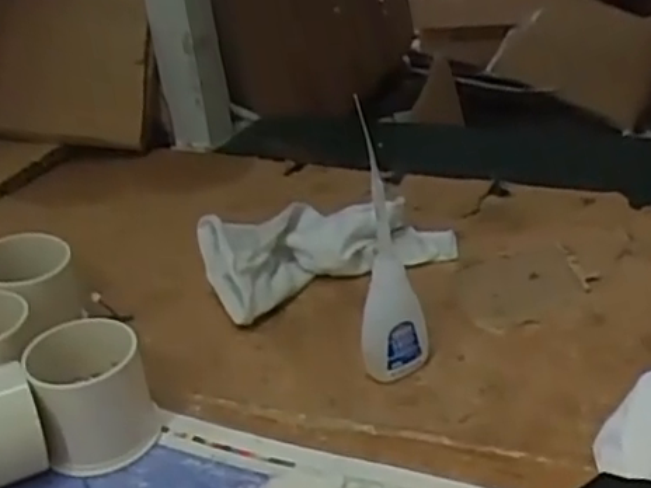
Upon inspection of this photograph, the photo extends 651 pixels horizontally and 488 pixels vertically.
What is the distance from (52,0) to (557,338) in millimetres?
506

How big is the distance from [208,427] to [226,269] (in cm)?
11.6

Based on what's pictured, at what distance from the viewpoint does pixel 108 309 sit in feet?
1.582

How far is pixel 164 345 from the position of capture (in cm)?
46.9

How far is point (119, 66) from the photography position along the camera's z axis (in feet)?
2.362

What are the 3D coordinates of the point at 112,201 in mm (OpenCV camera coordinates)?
(-159, -32, 637)

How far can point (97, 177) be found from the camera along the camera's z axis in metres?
0.691

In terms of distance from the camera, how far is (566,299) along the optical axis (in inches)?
18.92

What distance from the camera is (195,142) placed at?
2.449 feet

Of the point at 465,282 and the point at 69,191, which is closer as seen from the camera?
the point at 465,282

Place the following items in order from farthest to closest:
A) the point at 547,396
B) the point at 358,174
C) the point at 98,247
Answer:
the point at 358,174 > the point at 98,247 > the point at 547,396

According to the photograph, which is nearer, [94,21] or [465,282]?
[465,282]

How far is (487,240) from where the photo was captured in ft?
1.792

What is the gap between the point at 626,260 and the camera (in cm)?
50.2

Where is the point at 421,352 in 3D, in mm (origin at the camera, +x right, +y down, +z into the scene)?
(48, 55, 427)

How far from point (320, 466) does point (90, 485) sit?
4.05 inches

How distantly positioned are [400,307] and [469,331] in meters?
0.064

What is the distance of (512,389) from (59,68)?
50.1 centimetres

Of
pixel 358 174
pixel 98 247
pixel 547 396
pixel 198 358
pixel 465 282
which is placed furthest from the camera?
pixel 358 174

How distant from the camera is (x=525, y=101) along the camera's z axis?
125.1 centimetres

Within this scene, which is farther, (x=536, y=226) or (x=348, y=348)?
(x=536, y=226)

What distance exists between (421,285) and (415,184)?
0.138 m

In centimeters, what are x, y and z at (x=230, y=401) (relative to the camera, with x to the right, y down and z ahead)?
(-4.7, 7.8, 42.0)
